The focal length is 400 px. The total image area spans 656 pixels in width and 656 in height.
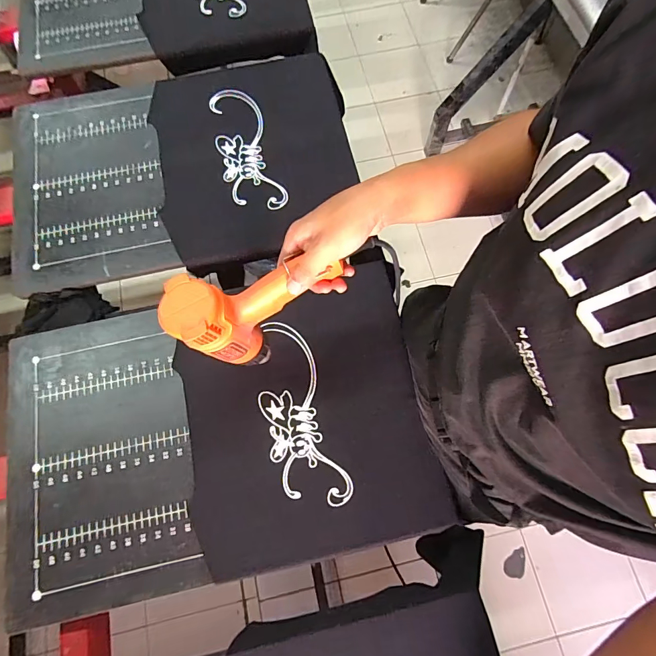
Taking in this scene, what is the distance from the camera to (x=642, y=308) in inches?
8.83

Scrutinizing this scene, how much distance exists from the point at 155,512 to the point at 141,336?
258mm

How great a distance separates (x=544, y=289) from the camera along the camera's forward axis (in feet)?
0.913

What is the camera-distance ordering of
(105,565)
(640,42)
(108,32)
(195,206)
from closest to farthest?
(640,42)
(105,565)
(195,206)
(108,32)

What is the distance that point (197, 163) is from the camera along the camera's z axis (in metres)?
0.721

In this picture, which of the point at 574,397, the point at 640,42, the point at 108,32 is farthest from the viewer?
the point at 108,32

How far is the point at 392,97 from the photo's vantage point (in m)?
1.972

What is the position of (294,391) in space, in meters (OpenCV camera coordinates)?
(-0.050, 0.095, 0.592)

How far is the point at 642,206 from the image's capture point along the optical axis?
216 millimetres

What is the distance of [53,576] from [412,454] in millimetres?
508

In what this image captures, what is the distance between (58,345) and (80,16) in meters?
0.750

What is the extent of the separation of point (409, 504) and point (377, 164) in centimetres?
160.5

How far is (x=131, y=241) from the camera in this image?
26.56 inches

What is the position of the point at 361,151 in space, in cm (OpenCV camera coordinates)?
(17.6, -93.5, 209.4)

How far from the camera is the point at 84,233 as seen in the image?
68.4 centimetres

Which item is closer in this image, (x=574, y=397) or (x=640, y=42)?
(x=640, y=42)

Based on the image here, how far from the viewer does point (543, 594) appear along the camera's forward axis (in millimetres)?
1307

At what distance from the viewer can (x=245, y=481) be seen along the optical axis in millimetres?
555

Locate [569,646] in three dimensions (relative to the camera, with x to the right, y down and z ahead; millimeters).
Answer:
(753, 994, 1233)

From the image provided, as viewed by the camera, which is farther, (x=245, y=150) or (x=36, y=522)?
(x=245, y=150)

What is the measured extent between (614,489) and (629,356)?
0.093m

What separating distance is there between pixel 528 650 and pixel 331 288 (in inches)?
57.33
